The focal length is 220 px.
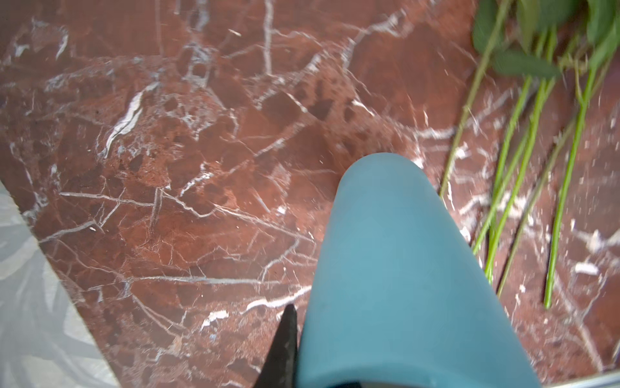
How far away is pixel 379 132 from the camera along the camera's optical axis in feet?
0.85

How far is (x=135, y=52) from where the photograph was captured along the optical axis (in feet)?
0.87

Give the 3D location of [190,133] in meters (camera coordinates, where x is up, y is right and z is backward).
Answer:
(0.072, -0.152, -0.277)

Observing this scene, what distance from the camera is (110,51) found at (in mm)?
267

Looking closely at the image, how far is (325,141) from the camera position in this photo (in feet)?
0.87

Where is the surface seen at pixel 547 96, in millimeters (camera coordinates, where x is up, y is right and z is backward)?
(100, 263, -238)

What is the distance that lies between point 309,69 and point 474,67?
0.598 ft

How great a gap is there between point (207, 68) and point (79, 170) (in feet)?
0.75

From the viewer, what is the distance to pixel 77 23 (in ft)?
0.87

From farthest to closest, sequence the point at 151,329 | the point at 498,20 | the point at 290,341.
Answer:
the point at 151,329, the point at 498,20, the point at 290,341

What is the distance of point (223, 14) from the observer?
24.9 centimetres

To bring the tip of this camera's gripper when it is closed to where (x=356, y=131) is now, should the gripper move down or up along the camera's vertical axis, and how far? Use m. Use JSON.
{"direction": "up", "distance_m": 0.120}

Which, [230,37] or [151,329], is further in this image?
[151,329]

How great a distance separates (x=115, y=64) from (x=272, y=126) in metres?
0.21

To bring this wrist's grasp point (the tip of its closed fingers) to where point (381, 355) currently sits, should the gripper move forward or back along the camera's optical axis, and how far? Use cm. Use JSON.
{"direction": "back", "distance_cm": 4.2}

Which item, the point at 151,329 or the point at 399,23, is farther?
the point at 151,329

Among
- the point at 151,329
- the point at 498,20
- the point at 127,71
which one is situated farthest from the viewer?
the point at 151,329

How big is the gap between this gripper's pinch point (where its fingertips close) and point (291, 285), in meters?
0.22

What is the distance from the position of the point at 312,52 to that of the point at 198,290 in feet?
1.10

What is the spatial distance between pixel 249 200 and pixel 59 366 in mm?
425

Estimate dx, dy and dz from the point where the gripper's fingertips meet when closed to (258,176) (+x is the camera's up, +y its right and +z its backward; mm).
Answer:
(71, -64, -186)

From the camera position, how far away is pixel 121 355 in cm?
35.5

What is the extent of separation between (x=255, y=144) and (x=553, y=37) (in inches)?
13.14

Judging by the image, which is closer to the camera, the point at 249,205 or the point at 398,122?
the point at 398,122

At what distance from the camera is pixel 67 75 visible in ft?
0.91

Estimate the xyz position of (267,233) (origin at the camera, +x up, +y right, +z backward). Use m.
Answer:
(-0.051, -0.056, -0.294)

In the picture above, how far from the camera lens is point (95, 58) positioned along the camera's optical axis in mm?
270
